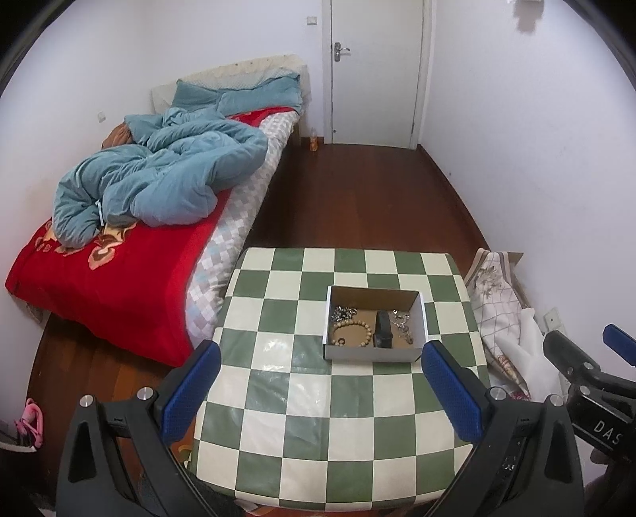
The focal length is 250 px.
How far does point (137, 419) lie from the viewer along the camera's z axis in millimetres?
50

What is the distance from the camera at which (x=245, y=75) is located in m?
1.571

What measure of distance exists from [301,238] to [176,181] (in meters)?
0.826

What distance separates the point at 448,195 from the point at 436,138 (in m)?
0.582

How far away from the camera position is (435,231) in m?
1.358

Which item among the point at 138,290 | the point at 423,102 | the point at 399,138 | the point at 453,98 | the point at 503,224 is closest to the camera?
the point at 138,290

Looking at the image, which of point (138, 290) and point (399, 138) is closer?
point (138, 290)

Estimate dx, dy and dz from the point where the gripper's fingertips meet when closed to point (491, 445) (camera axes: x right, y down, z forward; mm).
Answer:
(49, 15, -88)

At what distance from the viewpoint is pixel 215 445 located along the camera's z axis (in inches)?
12.51

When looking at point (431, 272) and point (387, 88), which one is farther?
point (387, 88)

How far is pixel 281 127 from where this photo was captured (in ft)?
4.217

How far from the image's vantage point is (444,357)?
0.091 meters

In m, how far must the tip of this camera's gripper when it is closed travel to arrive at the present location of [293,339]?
0.350

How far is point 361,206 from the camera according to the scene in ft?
4.927

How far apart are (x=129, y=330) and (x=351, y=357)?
0.635m

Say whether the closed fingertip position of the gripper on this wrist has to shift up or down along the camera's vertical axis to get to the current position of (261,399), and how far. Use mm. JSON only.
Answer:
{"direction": "down", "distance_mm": 197}

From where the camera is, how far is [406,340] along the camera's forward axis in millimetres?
452

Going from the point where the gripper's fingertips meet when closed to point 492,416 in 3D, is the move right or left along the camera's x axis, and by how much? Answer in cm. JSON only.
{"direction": "right", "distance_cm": 5.7}

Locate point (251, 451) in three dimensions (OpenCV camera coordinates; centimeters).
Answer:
(-11.7, 30.8, 31.8)

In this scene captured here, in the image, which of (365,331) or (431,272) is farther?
(431,272)

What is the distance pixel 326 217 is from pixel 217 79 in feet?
5.698

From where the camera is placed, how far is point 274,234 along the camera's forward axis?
4.367 ft

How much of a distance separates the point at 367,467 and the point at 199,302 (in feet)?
1.573

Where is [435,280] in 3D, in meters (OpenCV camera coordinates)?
(0.279, 0.026, 0.548)

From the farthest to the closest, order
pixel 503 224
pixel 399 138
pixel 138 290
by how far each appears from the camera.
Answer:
pixel 399 138, pixel 503 224, pixel 138 290

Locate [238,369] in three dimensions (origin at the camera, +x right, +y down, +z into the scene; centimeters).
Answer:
(-15.6, 19.0, 41.8)

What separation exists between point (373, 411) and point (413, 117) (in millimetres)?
2438
